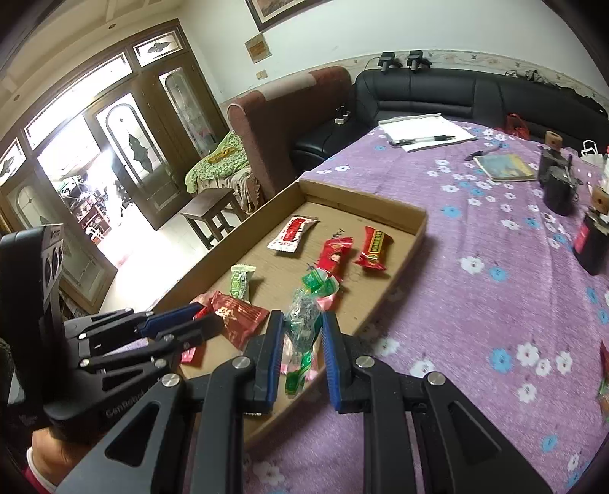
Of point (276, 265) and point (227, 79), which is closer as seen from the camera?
point (276, 265)

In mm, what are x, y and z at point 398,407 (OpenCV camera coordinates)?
(27, 43, 52)

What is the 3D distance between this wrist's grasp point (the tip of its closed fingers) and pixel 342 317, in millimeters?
90

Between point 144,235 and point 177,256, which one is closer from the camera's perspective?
point 177,256

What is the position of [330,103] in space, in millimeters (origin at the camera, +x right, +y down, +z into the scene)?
(187, -1047, 1353)

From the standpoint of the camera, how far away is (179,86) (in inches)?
84.52

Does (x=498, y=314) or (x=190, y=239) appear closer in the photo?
(x=498, y=314)

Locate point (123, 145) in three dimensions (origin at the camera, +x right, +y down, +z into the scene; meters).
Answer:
(-2.166, -1.330, 1.970)

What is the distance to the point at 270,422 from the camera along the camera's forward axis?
132 mm

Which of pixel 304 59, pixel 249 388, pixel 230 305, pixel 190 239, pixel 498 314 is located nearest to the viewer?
pixel 249 388

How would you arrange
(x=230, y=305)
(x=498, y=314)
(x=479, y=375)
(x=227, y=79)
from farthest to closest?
(x=227, y=79) > (x=230, y=305) > (x=498, y=314) > (x=479, y=375)

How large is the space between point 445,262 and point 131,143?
319.8 centimetres

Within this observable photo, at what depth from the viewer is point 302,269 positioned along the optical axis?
265 millimetres

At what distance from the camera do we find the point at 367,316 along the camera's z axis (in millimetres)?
170

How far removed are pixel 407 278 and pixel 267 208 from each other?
0.691 ft

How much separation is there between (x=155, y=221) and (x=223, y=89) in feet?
6.544

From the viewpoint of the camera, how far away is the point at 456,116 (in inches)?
35.54

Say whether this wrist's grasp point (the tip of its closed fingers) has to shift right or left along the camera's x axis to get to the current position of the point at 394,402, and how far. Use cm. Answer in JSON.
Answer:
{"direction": "right", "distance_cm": 2.5}

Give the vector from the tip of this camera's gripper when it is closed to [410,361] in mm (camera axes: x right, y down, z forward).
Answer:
(87, 50, 33)

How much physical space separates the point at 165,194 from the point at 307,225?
3.048 m

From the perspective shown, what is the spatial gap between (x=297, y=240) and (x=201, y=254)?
5.770ft

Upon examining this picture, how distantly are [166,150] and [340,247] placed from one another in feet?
10.255

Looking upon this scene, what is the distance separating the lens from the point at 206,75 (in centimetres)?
229.9

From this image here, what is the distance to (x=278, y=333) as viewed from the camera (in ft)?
0.313

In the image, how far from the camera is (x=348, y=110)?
136.9 centimetres

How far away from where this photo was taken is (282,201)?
1.114ft

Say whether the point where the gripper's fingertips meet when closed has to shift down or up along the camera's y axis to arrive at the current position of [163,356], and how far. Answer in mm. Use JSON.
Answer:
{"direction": "down", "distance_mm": 22}
